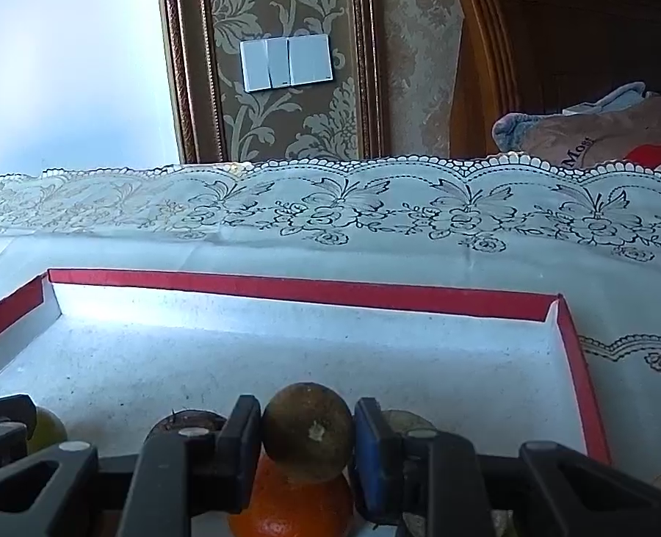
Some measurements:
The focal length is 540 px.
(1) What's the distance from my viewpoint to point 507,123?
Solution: 42.3 inches.
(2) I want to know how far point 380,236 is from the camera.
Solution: 16.9 inches.
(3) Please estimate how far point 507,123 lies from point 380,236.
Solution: 30.5 inches.
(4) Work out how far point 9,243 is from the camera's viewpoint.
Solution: 18.4 inches.
